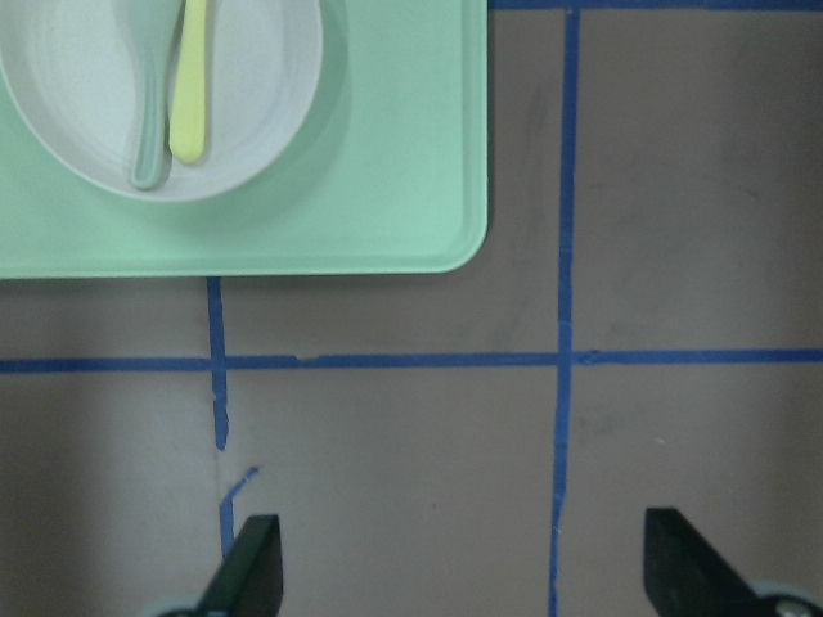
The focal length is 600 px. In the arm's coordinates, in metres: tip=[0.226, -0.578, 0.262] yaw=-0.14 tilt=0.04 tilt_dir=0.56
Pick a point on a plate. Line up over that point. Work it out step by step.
Plate: at (67, 63)
Where the gripper would land: (424, 360)
Offset right in the picture ≈ -0.229 m
Offset up in the picture ≈ 0.204 m
Picture right, in the arm's axes = (cos(yaw), sin(yaw)) = (cos(-0.14), sin(-0.14)) = (0.990, -0.140)
Picture up, in the arm's axes = (-sin(yaw), cos(yaw)) = (0.140, 0.990)
Move = offset right · picture right + offset up · picture up = -0.229 · (0.990, -0.140) + 0.204 · (0.140, 0.990) = (-0.198, 0.234) m
Target = tip + move = (0.226, -0.578) + (-0.198, 0.234) = (0.028, -0.344) m
Length of the move = √((-0.198)² + 0.234²) = 0.307 m
Lined up before the move (within 0.02 m)? 0.307 ≥ 0.02, so no
